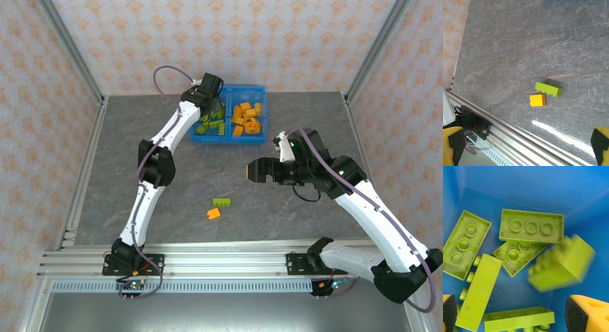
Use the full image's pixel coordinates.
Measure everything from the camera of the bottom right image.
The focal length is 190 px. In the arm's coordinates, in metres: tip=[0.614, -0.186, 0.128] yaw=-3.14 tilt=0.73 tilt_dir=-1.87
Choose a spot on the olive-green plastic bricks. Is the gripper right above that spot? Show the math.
Olive-green plastic bricks: pixel (531, 226)
Going straight down, the gripper lands at: (491, 294)
Offset right in the picture ≈ 0.041 m
Offset up in the picture ≈ 0.065 m
Picture right, in the arm's axes = (cos(yaw), sin(yaw)) = (cos(-3.14), sin(-3.14)) = (-1.000, -0.002)
Picture up, in the arm's axes = (-sin(yaw), cos(yaw)) = (0.002, -1.000)
Move = offset right × picture right + offset up × picture up = 0.041 × (-1.000, -0.002) + 0.065 × (0.002, -1.000) = (-0.041, -0.065) m
Target = tip + move = (0.614, -0.186) + (-0.041, -0.065) = (0.573, -0.251) m
Length of the move = √((-0.041)² + (-0.065)²) = 0.077 m
Lined up (within 0.02 m)? 0.077 ≥ 0.02, so no
